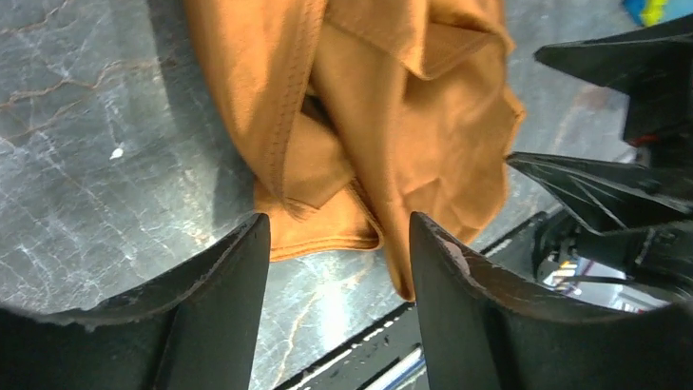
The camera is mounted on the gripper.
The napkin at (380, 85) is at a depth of 0.170 m.
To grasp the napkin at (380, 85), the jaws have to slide right.
